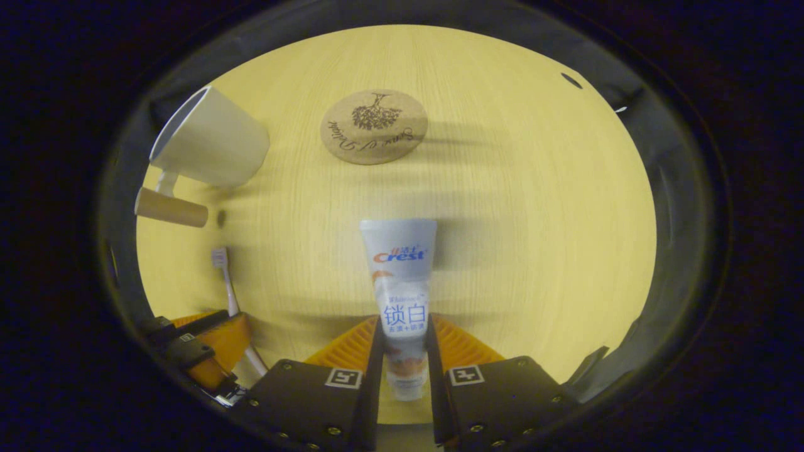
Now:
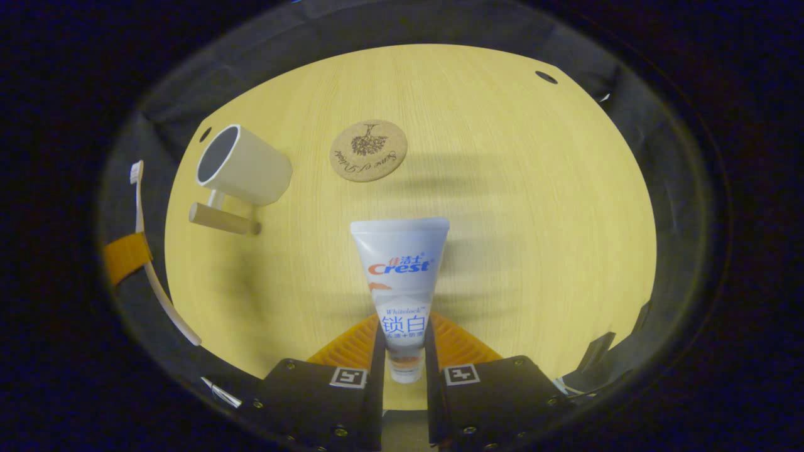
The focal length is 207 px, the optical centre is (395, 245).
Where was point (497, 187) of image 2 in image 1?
[530, 190]
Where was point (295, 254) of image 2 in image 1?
[266, 255]
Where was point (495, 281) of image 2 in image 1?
[515, 303]
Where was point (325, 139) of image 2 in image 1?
[318, 107]
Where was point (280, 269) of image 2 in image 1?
[248, 273]
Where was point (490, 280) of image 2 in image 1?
[511, 302]
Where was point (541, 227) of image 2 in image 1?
[568, 243]
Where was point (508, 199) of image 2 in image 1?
[540, 207]
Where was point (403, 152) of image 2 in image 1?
[422, 130]
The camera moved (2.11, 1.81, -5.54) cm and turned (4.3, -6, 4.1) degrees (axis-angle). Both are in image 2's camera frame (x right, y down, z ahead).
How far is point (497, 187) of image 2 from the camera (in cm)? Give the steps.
Same point in image 1: (530, 190)
Lens distortion: too large to triangulate
Depth by eye ≈ 19.6 cm
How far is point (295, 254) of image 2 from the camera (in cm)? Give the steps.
Same point in image 1: (266, 255)
Lens distortion: too large to triangulate
Depth by eye ≈ 22.1 cm
